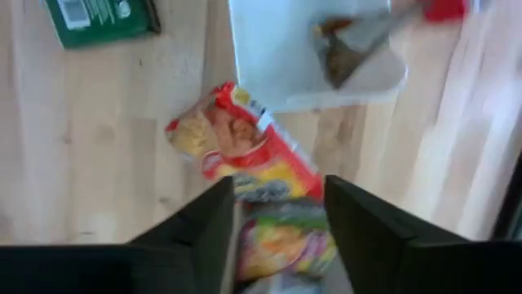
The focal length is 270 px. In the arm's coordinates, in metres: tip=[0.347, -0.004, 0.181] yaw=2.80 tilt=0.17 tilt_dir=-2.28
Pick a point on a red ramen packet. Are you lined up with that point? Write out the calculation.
Red ramen packet: pixel (231, 138)
Spot straight below the gripper: (267, 146)
Error right in the image ≈ -0.026 m
Error up in the image ≈ 0.005 m
Image right, in the arm's axes = (cos(yaw), sin(yaw)) = (cos(2.80), sin(2.80)) = (-0.942, 0.335)
Image up, in the arm's axes = (-sin(yaw), cos(yaw)) = (-0.335, -0.942)
Move = error right × image right + error up × image up = -0.026 × (-0.942, 0.335) + 0.005 × (-0.335, -0.942) = (0.023, -0.013) m
New position = tip + move = (0.347, -0.004) + (0.023, -0.013) = (0.370, -0.017) m
Length of the move = √(0.023² + (-0.013)²) = 0.026 m
Lined up (within 0.02 m)? 0.026 ≥ 0.02, so no
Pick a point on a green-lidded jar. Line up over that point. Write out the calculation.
Green-lidded jar: pixel (93, 21)
Spot straight below the gripper: (267, 146)
Error right in the image ≈ -0.146 m
Error up in the image ≈ 0.098 m
Image right, in the arm's axes = (cos(yaw), sin(yaw)) = (cos(2.80), sin(2.80)) = (-0.942, 0.335)
Image up, in the arm's axes = (-sin(yaw), cos(yaw)) = (-0.335, -0.942)
Move = error right × image right + error up × image up = -0.146 × (-0.942, 0.335) + 0.098 × (-0.335, -0.942) = (0.105, -0.141) m
New position = tip + move = (0.347, -0.004) + (0.105, -0.141) = (0.452, -0.145) m
Length of the move = √(0.105² + (-0.141)²) = 0.176 m
Already lined up (within 0.02 m)? 0.176 ≥ 0.02, so no
